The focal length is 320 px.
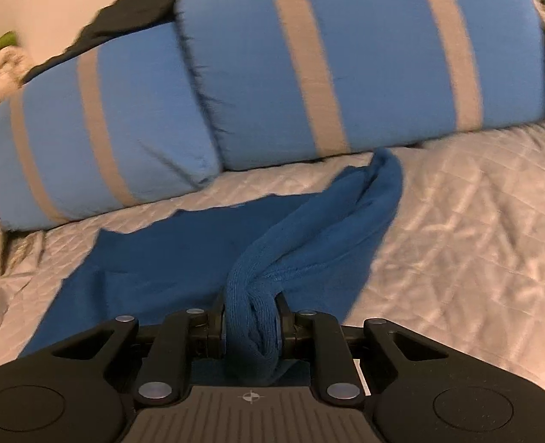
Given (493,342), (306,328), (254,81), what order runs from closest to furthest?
(306,328) < (493,342) < (254,81)

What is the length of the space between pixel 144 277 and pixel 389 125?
15.40 inches

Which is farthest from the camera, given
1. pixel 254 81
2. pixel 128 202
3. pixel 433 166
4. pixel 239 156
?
pixel 128 202

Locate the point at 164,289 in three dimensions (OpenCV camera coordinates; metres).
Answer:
(-0.114, 0.072, 0.325)

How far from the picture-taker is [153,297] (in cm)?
31.8

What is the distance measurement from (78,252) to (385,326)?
1.988 feet

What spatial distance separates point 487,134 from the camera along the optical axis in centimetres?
39.0

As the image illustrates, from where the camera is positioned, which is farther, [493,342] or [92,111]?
[92,111]

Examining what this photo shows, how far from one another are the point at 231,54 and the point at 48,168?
1.403ft

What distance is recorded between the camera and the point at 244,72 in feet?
1.425

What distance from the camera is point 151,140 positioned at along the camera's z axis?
19.63 inches

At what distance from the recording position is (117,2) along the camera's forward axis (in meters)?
0.495

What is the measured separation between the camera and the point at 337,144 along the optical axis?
46.4 cm

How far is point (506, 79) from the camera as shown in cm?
34.6

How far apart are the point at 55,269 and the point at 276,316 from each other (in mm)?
596

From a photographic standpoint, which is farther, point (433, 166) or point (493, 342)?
point (433, 166)

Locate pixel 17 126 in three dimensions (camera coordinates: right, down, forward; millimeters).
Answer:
(-534, -203, 499)

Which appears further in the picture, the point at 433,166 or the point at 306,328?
the point at 433,166

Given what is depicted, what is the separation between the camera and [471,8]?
313 mm

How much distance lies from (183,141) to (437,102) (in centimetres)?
39.8

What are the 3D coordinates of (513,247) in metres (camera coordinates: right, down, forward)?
(0.249, 0.026, 0.262)

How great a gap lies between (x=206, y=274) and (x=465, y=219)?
291 millimetres

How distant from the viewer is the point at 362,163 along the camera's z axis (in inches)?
17.89
